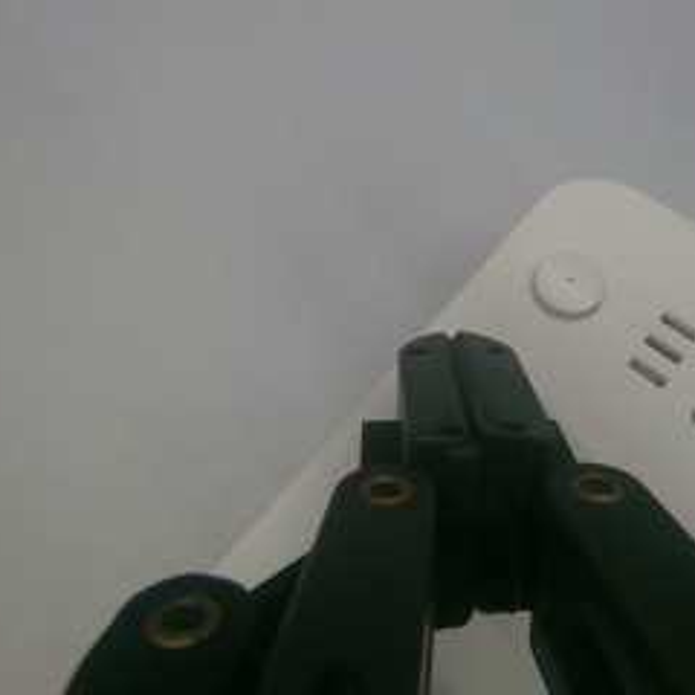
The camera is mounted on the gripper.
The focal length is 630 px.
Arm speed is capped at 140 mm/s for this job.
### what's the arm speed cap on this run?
140 mm/s

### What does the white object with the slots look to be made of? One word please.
Plastic

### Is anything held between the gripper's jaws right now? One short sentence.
No, the jaws are closed with nothing visible between them.

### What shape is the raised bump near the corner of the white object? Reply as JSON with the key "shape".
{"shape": "round"}

